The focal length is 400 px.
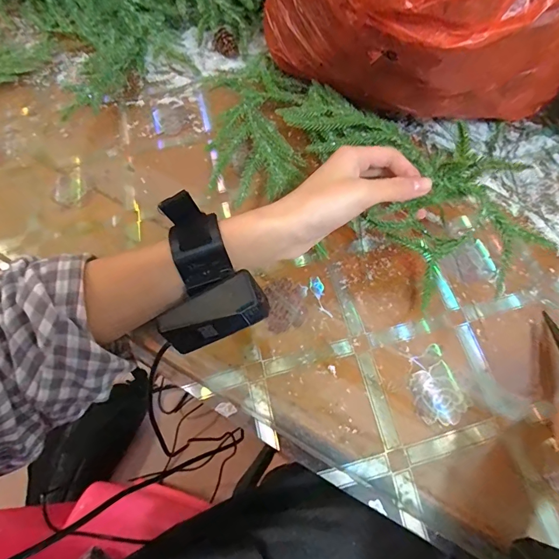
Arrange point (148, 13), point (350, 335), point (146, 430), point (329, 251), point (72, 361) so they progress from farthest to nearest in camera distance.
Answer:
point (146, 430) → point (148, 13) → point (329, 251) → point (350, 335) → point (72, 361)

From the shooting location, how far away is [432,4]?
9.85 inches

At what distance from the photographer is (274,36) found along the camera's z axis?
41.6 centimetres

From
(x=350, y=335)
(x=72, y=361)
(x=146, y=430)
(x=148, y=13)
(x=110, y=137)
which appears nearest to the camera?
(x=72, y=361)

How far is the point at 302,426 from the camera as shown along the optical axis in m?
0.280

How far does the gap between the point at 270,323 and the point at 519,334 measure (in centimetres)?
19.5

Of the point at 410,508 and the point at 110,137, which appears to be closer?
the point at 410,508

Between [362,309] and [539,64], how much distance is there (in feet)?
0.839

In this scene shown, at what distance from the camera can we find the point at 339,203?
0.878 feet

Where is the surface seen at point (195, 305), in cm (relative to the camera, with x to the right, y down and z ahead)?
(-5.4, 1.7, 25.7)

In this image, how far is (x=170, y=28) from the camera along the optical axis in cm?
46.9

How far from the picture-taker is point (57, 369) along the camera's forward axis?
261 millimetres

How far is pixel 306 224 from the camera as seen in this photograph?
10.55 inches

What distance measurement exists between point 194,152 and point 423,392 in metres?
0.296

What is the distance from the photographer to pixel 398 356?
0.996 ft

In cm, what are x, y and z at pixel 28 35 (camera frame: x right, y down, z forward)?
(-29.4, -28.6, 47.0)

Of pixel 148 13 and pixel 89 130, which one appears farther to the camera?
pixel 148 13

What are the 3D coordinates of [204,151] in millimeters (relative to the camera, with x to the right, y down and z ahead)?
(-72, -124, 388)

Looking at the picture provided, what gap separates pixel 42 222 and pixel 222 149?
172 mm

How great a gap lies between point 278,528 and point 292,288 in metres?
0.204

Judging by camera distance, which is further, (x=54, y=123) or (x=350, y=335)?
(x=54, y=123)

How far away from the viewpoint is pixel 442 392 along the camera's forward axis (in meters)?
0.294

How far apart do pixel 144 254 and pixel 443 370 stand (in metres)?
0.233
